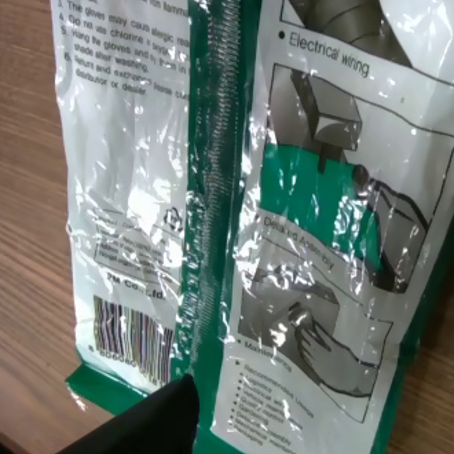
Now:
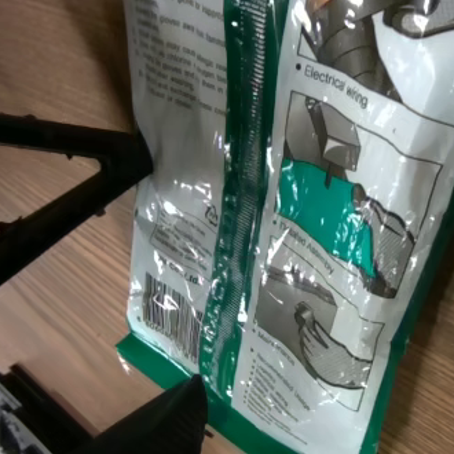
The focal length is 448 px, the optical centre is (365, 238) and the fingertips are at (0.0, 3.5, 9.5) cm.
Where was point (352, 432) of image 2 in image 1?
[357, 446]
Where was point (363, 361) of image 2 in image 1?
[370, 365]
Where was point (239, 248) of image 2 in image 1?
[213, 253]
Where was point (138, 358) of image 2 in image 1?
[94, 392]
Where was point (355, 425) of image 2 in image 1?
[360, 439]
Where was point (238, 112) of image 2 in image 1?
[205, 92]
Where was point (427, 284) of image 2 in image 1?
[440, 275]
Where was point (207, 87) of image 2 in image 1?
[165, 67]
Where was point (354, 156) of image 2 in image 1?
[353, 133]
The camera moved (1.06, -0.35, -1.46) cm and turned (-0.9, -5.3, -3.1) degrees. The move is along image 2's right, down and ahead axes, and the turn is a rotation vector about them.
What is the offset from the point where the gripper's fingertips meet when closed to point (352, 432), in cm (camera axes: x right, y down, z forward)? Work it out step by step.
Match in image 1: (357, 446)
Lens distortion: small
With the camera's turn undone = (357, 446) rotated by (0.9, 5.3, 3.1) degrees = (387, 438)
Parallax in x = 387 - 352 = 35 px
Pixels from centre = 387 - 365 = 22 px
Depth = (focal length × move right - pixels from centre × move ahead) / parallax = (448 × 1.06 - 22 × (-1.46)) / 35 = (474.88 - (-32.12)) / 35 = 507 / 35 = 14.5 cm
Right of the camera = (x - centre x) × depth / focal length = (352 - 365) × 14.5 / 448 = -0.4 cm
Down from the camera = (y - centre y) × depth / focal length = (432 - 238) × 14.5 / 448 = 6.3 cm
From the fingertips = (right, down, depth) - fingertips = (-0.4, 6.3, 14.5) - (0.0, 3.5, 9.5) = (-0.4, 2.8, 5.0) cm
Between the fingers? no
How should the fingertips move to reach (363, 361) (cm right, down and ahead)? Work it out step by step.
Match in image 1: (370, 365)
Lens distortion: small
With the camera's turn undone = (370, 365) rotated by (0.9, 5.3, 3.1) degrees = (405, 359)
Parallax in x = 405 - 363 = 42 px
Pixels from centre = 405 - 365 = 40 px
Depth = (focal length × move right - pixels from centre × move ahead) / parallax = (448 × 1.06 - 40 × (-1.46)) / 42 = (474.88 - (-58.4)) / 42 = 533.28 / 42 = 12.7 cm
Right of the camera = (x - centre x) × depth / focal length = (363 - 365) × 12.7 / 448 = -0.1 cm
Down from the camera = (y - centre y) × depth / focal length = (361 - 238) × 12.7 / 448 = 3.5 cm
From the fingertips = (right, down, depth) - fingertips = (-0.1, 3.5, 12.7) - (0.0, 3.5, 9.5) = (-0.1, 0.0, 3.2) cm
Between the fingers? no
